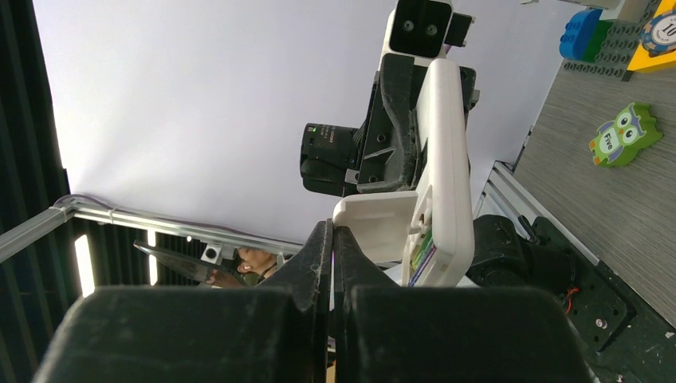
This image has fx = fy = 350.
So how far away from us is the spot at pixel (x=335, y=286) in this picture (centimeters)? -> 8.3 centimeters
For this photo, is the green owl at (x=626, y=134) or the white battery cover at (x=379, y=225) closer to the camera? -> The white battery cover
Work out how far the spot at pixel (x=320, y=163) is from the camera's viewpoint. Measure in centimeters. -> 32.6 centimeters
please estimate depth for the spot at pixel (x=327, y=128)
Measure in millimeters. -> 331 millimeters
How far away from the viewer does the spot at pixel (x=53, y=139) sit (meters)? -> 2.012 meters
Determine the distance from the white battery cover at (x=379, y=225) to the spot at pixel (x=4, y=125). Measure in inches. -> 94.7 inches
